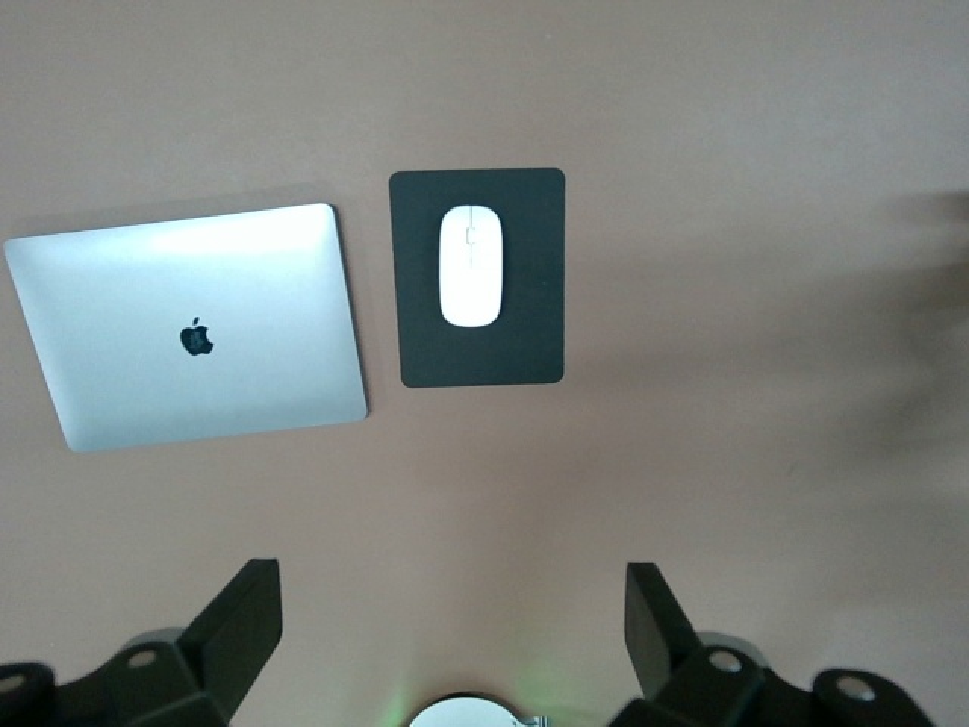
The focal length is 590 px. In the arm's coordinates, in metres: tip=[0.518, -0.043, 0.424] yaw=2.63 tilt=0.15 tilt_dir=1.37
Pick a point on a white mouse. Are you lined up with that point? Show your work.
White mouse: at (470, 264)
Going straight down, the gripper lands at: (458, 335)
Offset right in the picture ~ 0.014 m
Offset up in the picture ~ 0.070 m
Picture right, in the arm's axes = (cos(yaw), sin(yaw)) = (cos(2.63), sin(2.63)) = (-0.872, 0.490)
Picture up, in the arm's axes = (-sin(yaw), cos(yaw)) = (-0.490, -0.872)
Move = offset right * picture right + offset up * picture up = 0.014 * (-0.872, 0.490) + 0.070 * (-0.490, -0.872) = (-0.047, -0.054) m
Goal = tip + move = (0.518, -0.043) + (-0.047, -0.054) = (0.471, -0.097) m
Distance to move = sqrt((-0.047)**2 + (-0.054)**2) = 0.072 m
Lined up (within 0.02 m)? 0.072 >= 0.02, so no
